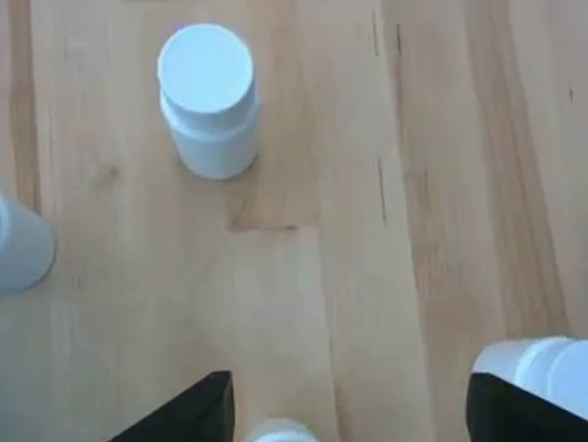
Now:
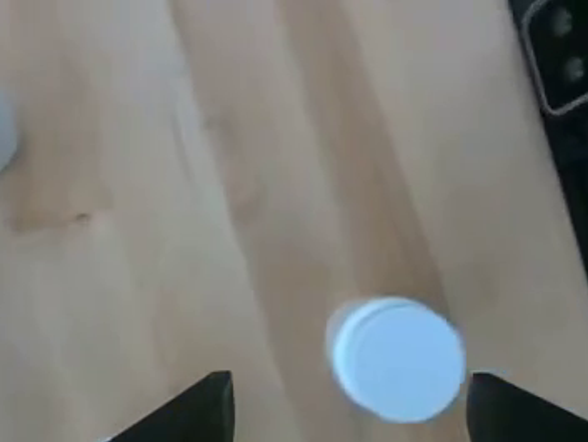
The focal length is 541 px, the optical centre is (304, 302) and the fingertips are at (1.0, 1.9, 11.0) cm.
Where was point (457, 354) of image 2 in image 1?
out of view
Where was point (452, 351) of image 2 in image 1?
out of view
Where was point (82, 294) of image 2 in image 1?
[277, 291]
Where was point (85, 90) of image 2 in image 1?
[315, 129]
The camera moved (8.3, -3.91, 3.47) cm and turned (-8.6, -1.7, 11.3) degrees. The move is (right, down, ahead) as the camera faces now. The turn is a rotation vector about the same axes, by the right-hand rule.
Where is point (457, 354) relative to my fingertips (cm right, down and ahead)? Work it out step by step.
Match in image 1: out of view, so can't triangulate
Estimated depth ≈ 16.3 cm
Right of the camera = (x - centre x) · depth / focal length = (457 - 304) · 16.3 / 541 = 4.6 cm
Down from the camera = (y - centre y) · depth / focal length = (354 - 302) · 16.3 / 541 = 1.6 cm
Offset = (right, down, depth) - fingertips = (4.6, 1.6, 16.3) - (1.0, 1.9, 11.0) = (3.6, -0.3, 5.3) cm
Between the fingers? no
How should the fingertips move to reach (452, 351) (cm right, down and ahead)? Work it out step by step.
Match in image 1: out of view, so can't triangulate
Estimated depth ≈ 16.3 cm
Right of the camera = (x - centre x) · depth / focal length = (452 - 304) · 16.3 / 541 = 4.5 cm
Down from the camera = (y - centre y) · depth / focal length = (351 - 302) · 16.3 / 541 = 1.5 cm
Offset = (right, down, depth) - fingertips = (4.5, 1.5, 16.3) - (1.0, 1.9, 11.0) = (3.5, -0.4, 5.3) cm
Between the fingers? no
